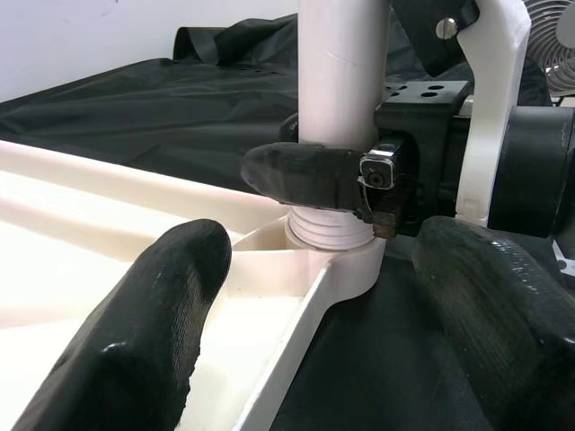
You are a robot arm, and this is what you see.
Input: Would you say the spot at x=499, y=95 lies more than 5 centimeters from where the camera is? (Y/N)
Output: Y
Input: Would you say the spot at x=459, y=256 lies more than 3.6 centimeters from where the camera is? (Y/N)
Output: Y
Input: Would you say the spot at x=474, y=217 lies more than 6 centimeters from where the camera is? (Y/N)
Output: Y
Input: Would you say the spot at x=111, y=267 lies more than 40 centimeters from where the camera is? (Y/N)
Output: N
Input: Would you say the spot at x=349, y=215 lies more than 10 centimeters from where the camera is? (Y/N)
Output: Y
